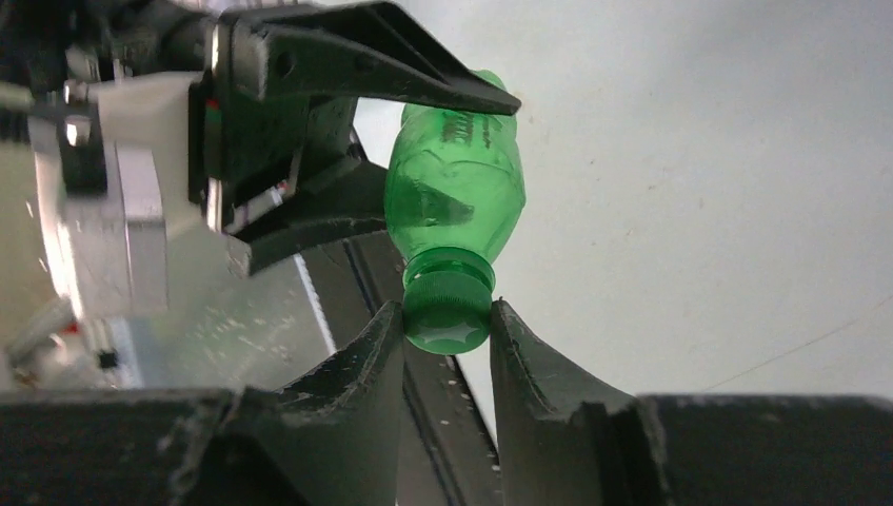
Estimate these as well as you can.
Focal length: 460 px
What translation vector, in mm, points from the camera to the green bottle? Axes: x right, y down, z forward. (2, -22, 172)
